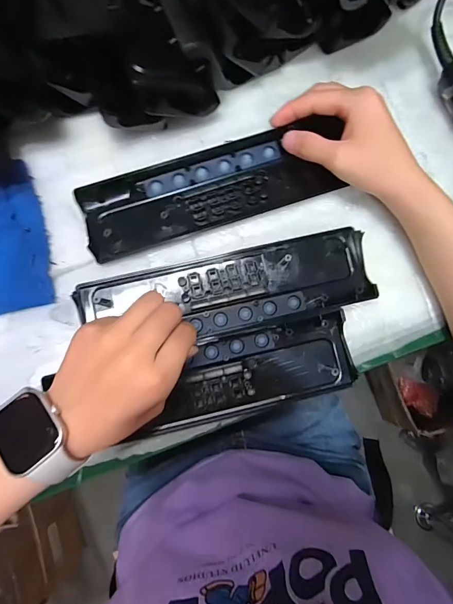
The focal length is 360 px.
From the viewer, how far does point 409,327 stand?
32.7cm

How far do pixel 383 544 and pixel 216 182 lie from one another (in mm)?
316

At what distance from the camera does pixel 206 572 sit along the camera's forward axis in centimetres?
26.7

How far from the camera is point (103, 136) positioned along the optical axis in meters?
0.342

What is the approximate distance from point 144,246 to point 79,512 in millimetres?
1015

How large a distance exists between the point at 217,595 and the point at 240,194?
309 millimetres

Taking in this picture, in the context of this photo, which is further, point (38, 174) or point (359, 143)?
point (38, 174)

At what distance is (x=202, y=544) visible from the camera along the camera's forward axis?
30.2cm

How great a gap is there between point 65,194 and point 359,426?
105.0 centimetres

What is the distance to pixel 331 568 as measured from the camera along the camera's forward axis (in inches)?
9.14

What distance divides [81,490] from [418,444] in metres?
0.983

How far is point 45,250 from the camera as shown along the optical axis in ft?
1.066

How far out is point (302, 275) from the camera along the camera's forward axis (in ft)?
1.057

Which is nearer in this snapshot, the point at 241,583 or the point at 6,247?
the point at 241,583

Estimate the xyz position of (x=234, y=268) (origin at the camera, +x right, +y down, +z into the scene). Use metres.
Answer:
(0.007, -0.029, 0.314)

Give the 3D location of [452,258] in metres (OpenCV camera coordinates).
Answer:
(0.185, -0.036, 0.298)

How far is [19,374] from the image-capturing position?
0.304 meters

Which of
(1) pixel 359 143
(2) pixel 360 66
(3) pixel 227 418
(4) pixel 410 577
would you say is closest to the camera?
(4) pixel 410 577

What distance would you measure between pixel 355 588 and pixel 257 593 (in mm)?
64

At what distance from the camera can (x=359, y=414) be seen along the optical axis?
1090 millimetres

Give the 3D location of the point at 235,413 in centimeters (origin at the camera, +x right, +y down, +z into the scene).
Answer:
(0.7, 9.5, 31.0)

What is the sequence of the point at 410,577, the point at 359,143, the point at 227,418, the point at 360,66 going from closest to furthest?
1. the point at 410,577
2. the point at 359,143
3. the point at 227,418
4. the point at 360,66
